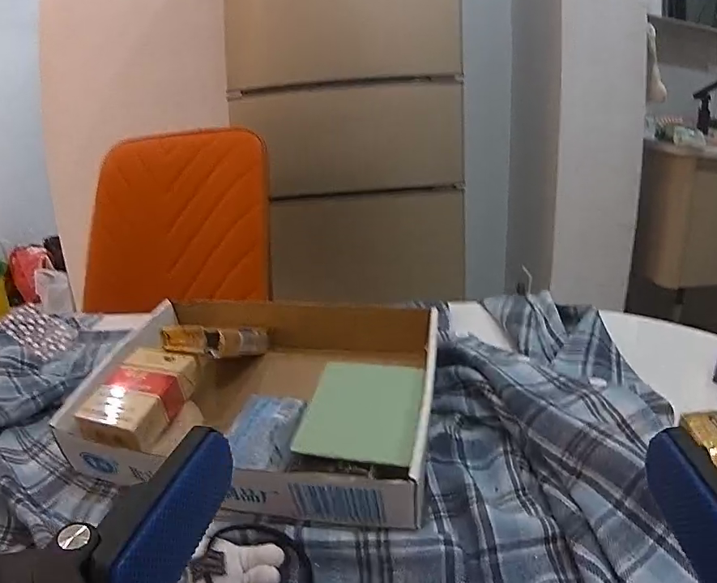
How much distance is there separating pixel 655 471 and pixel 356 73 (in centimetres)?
103.5

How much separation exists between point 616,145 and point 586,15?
344 mm

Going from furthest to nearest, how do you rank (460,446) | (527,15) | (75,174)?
1. (75,174)
2. (527,15)
3. (460,446)

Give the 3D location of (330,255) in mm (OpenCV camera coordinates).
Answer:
(-64, -82, 1152)

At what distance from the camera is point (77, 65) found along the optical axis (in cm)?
144.8

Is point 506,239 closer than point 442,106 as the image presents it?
No

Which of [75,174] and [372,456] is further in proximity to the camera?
[75,174]

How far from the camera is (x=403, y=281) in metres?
1.175

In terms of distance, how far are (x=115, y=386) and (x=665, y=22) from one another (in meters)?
1.844

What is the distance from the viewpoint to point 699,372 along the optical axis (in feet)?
1.121

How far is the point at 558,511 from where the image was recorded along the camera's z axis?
9.06 inches

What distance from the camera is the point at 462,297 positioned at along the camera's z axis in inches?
46.94

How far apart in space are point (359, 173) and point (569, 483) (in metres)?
0.920

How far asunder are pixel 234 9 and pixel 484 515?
3.520 ft

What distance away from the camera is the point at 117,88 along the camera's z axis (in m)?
1.484

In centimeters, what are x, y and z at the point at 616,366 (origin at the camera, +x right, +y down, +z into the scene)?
(19.8, 6.0, 34.6)

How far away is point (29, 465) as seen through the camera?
296 millimetres

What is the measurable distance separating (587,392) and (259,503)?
0.214 metres

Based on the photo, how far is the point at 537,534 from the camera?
0.221 meters

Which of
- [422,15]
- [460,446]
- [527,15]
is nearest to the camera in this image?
[460,446]

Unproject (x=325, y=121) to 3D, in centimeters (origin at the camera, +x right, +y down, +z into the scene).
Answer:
(-7.9, -36.5, 103.4)

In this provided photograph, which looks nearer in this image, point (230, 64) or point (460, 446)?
point (460, 446)

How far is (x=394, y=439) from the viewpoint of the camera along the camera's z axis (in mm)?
276
